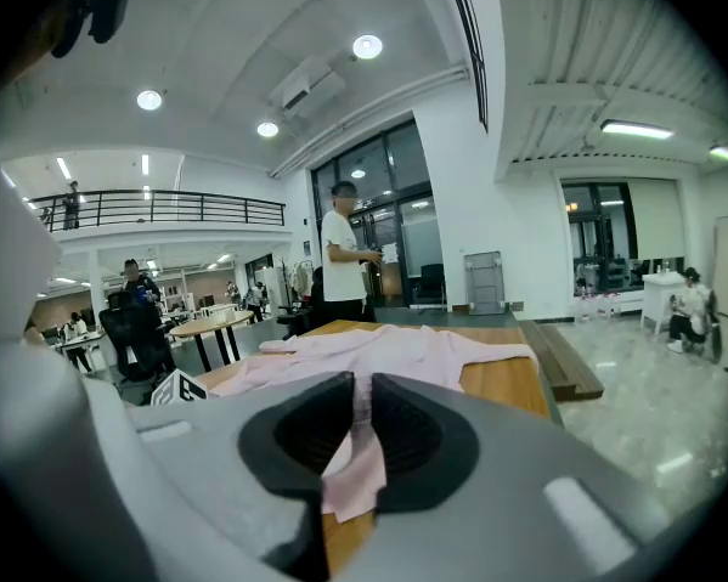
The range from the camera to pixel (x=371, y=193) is 4385 mm.
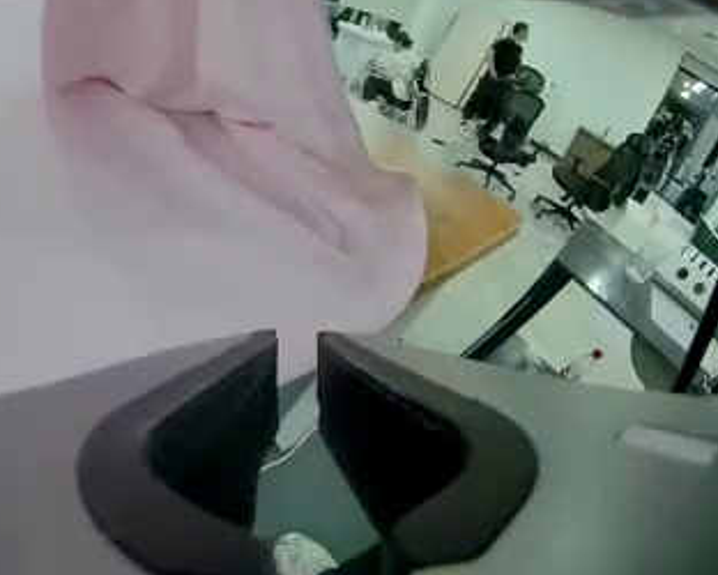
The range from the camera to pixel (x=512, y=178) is 3660 mm.
